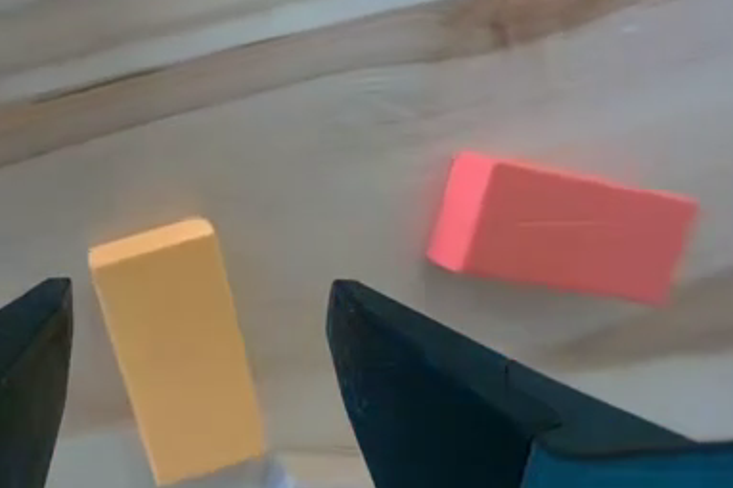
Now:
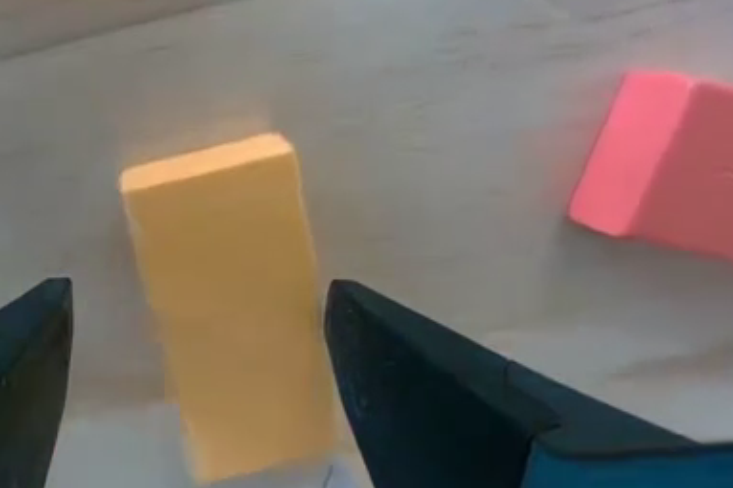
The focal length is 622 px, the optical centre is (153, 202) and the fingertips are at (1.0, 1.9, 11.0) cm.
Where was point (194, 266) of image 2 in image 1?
[147, 318]
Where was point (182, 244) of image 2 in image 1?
[137, 303]
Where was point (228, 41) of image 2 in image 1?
[167, 146]
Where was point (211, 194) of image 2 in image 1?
[157, 266]
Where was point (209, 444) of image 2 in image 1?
[165, 454]
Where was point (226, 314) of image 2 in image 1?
[173, 351]
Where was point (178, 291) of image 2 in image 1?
[137, 336]
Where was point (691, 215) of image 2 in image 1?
[506, 253]
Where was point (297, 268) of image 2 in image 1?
[224, 317]
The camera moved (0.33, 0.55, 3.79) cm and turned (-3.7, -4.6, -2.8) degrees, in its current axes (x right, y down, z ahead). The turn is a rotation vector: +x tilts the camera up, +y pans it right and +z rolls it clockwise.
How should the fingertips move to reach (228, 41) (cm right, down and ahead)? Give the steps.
Match in image 1: (167, 146)
Lens distortion: small
Corrected for the turn = (167, 146) rotated by (3.7, 4.6, 2.8) degrees = (221, 107)
Parallax in y = 107 − 41 = 66 px
Pixels from centre = 107 − 202 = -95 px
Depth = (focal length × move down − pixels from centre × move ahead) / parallax = (622 × 0.55 − (-95) × 3.79) / 66 = (342.1 − (-360.05)) / 66 = 702.15 / 66 = 10.6 cm
Right of the camera = (x − centre x) × depth / focal length = (228 − 153) × 10.6 / 622 = 1.3 cm
Down from the camera = (y − centre y) × depth / focal length = (41 − 202) × 10.6 / 622 = -2.7 cm
Offset = (right, down, depth) − fingertips = (1.3, -2.7, 10.6) − (1.0, 1.9, 11.0) = (0.3, -4.6, -0.4) cm
Is that point where the fingertips would close? no
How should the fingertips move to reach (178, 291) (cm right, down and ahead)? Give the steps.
Match in image 1: (137, 336)
Lens distortion: small
Corrected for the turn = (137, 336) rotated by (3.7, 4.6, 2.8) degrees = (181, 295)
Parallax in y = 295 − 291 = 4 px, too small to triangulate
Depth ≈ 11.1 cm
Right of the camera = (x − centre x) × depth / focal length = (178 − 153) × 11.1 / 622 = 0.4 cm
Down from the camera = (y − centre y) × depth / focal length = (291 − 202) × 11.1 / 622 = 1.6 cm
Offset = (right, down, depth) − fingertips = (0.4, 1.6, 11.1) − (1.0, 1.9, 11.0) = (-0.6, -0.3, 0.1) cm
Is that point where the fingertips would close? yes
